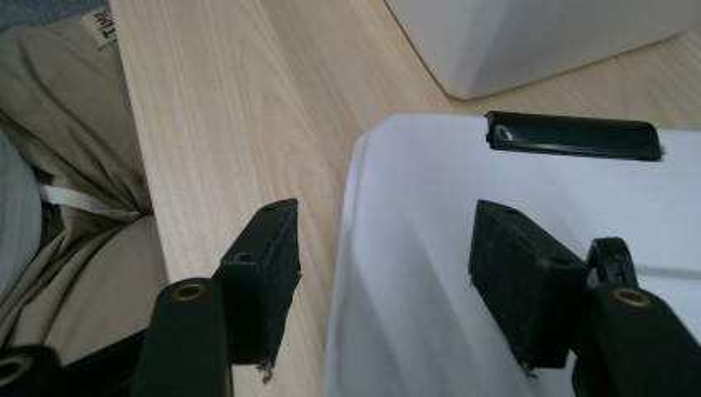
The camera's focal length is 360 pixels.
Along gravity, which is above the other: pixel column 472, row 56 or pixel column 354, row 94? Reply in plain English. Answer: It's pixel column 472, row 56.
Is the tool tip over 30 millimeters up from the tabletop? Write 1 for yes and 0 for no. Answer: 1
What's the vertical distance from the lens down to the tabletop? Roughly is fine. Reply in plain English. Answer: It's 159 millimeters up.
